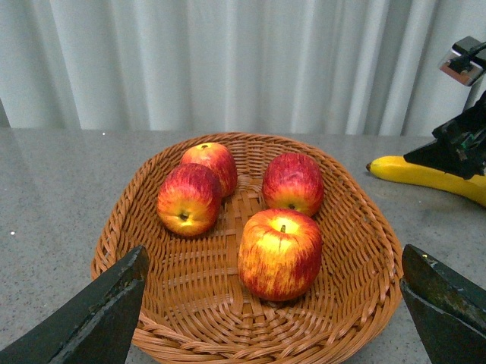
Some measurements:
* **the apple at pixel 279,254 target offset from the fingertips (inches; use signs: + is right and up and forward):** [+0.7, -3.3, +3.5]
